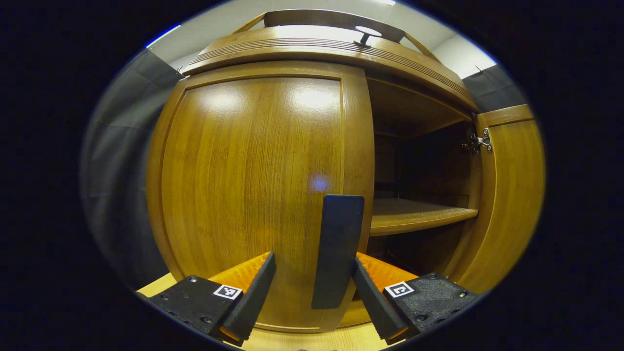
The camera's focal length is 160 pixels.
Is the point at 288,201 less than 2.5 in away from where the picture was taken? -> No
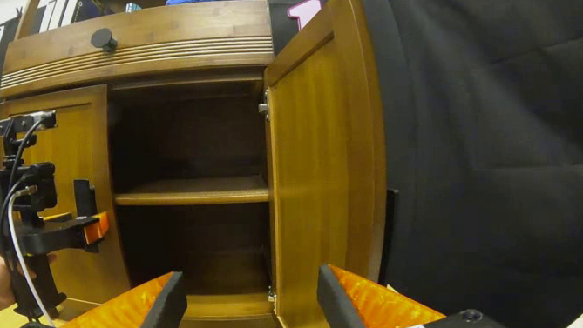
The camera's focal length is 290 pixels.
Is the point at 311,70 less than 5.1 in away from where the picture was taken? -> No
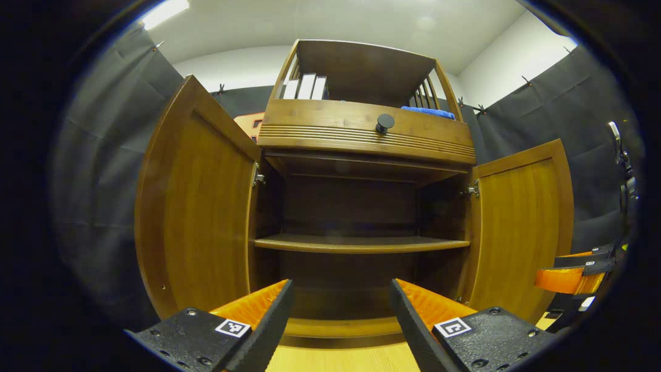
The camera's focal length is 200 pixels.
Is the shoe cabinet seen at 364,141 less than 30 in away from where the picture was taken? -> Yes
